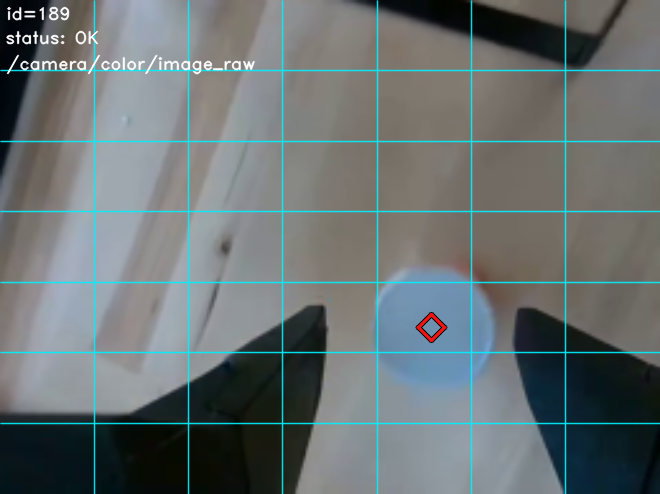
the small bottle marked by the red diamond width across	2.5 cm
